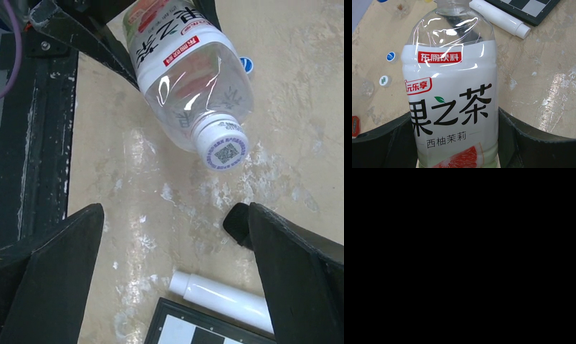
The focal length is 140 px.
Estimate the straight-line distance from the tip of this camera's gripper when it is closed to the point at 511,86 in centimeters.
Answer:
16.8

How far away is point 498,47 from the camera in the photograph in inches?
12.29

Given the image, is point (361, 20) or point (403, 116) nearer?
point (403, 116)

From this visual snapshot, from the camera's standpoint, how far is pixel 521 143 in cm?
7.3

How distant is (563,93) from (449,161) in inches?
9.88

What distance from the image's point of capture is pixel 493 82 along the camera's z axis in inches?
3.56

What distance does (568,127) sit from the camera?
0.774ft

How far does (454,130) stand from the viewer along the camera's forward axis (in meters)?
0.093

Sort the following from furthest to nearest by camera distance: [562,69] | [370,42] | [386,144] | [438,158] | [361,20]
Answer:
1. [361,20]
2. [370,42]
3. [562,69]
4. [438,158]
5. [386,144]

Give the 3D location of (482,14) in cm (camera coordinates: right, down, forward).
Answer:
(3.7, -16.7, 31.8)

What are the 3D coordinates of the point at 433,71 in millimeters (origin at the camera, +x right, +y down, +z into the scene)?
(-20, -8, 84)

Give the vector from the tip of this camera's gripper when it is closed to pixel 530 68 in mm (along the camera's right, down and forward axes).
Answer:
(141, -60, 132)

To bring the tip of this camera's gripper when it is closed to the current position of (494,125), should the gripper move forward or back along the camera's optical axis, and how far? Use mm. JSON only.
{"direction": "back", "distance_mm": 47}

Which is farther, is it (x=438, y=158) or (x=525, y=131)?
(x=438, y=158)

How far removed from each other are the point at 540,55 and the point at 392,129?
0.970ft

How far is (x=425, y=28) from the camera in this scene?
8.8 cm

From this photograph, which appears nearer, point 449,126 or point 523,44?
point 449,126

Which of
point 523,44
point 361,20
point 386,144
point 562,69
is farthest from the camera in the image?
point 361,20

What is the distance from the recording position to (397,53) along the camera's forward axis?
1.278 feet

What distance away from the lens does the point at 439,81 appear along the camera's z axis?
0.085m

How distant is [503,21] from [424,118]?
28.3 centimetres

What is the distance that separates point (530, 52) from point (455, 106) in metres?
0.260

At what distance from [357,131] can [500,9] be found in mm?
460

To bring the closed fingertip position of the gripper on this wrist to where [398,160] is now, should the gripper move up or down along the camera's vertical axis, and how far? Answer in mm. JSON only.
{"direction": "down", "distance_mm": 23}

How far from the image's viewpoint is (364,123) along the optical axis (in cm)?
35.5

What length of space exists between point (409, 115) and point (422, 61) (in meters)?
0.049

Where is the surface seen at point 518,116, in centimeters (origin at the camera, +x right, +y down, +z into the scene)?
(10.2, 6.1, 26.2)
